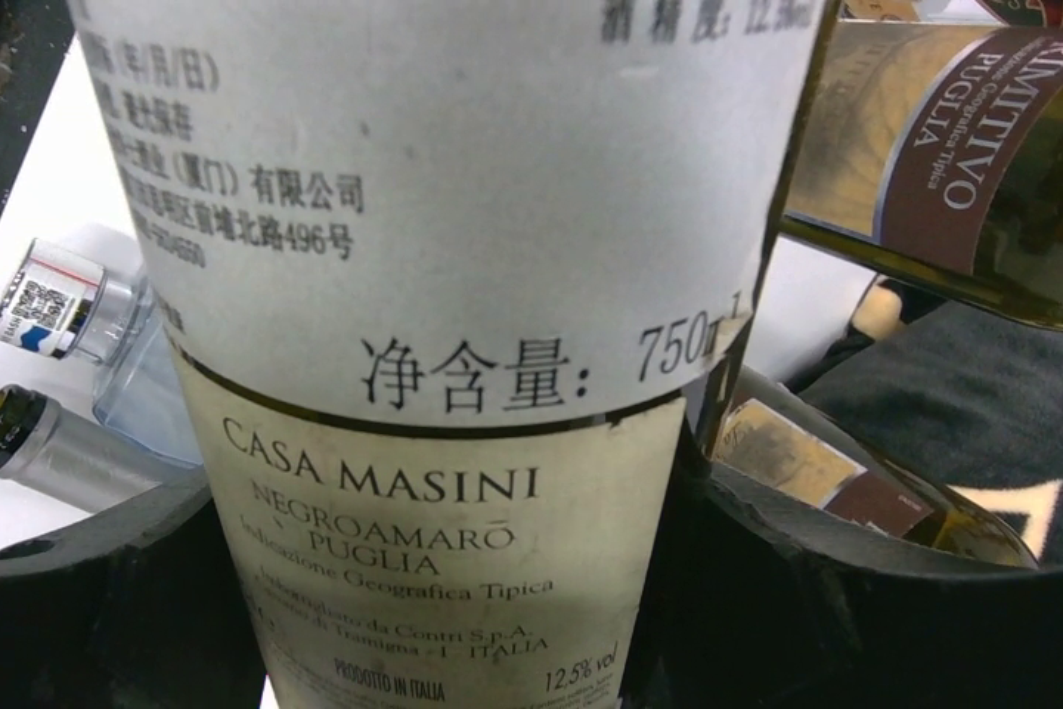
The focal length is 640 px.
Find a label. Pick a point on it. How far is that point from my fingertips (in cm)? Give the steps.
Where the fingertips would meet: pixel (465, 428), depth ~ 15.0 cm
Label: pixel (1003, 80), depth ~ 15.9 cm
Ahead = object depth - fingertip depth = 15.9 - 15.0 = 0.9 cm
Right of the fingertips ~ 13.5 cm
Down from the fingertips ~ -8.6 cm
Straight-line distance = sqrt(ahead**2 + right**2 + down**2) = sqrt(0.9**2 + 13.5**2 + (-8.6)**2) = 16.0 cm
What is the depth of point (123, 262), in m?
0.236
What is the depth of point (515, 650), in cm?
7.5
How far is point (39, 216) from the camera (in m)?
0.218
